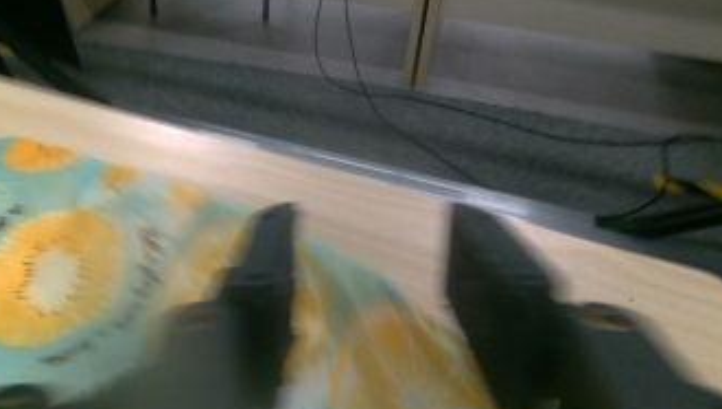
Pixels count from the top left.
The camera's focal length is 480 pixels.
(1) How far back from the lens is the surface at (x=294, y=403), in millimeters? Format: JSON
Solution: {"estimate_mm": 178}
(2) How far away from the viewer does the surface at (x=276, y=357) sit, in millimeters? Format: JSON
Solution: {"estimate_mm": 75}
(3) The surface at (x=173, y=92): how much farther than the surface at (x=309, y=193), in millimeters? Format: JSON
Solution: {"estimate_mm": 1096}
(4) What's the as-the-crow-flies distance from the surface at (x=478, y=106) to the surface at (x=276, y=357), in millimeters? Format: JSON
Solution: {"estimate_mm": 1398}
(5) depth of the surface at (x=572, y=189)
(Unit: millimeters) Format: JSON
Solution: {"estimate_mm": 1200}
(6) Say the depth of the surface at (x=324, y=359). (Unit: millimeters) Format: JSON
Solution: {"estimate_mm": 192}
